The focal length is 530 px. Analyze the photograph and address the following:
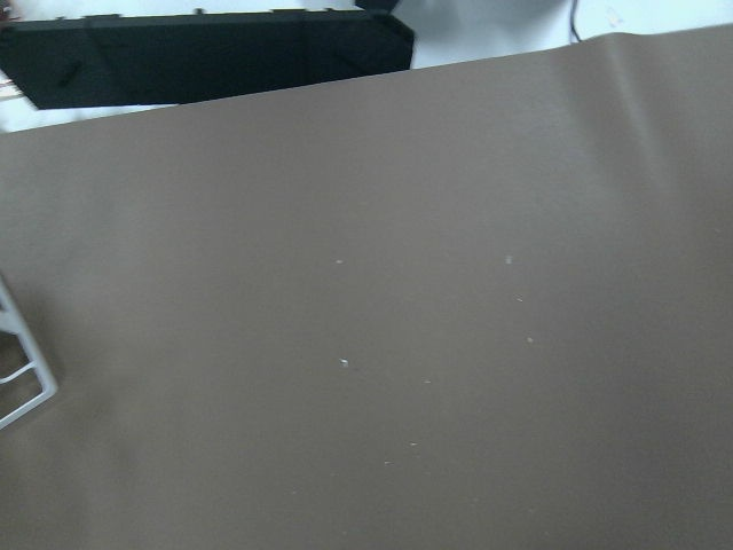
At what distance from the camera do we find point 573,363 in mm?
439

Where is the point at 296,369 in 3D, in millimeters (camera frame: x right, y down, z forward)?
(-58, 74, 432)

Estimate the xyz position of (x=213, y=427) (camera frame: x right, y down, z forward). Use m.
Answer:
(-0.121, 0.118, 0.418)

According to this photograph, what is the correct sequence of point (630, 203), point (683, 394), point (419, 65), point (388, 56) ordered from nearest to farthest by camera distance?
1. point (683, 394)
2. point (630, 203)
3. point (388, 56)
4. point (419, 65)

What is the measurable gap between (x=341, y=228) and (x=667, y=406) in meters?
0.31

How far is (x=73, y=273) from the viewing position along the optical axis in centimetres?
44.8

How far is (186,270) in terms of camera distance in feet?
1.48

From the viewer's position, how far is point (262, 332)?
439 mm

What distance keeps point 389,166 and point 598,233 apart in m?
0.19

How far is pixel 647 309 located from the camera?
45.3 cm

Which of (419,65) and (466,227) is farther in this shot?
(419,65)

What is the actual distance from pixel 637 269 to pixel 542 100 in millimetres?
180

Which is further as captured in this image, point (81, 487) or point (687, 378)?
point (687, 378)

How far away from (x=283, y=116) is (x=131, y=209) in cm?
15.9

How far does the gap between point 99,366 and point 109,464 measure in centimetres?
7.7

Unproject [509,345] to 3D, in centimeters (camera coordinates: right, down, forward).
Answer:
(11.8, 5.6, 44.2)

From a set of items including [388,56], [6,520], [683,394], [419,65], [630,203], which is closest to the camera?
[6,520]

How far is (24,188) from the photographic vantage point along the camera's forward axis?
18.37 inches

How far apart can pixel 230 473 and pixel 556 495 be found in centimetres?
25.2

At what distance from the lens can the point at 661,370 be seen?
439 mm

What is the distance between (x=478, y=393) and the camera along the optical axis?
1.414 feet

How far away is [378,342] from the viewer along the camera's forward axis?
0.44 metres

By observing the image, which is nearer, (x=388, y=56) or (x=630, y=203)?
(x=630, y=203)
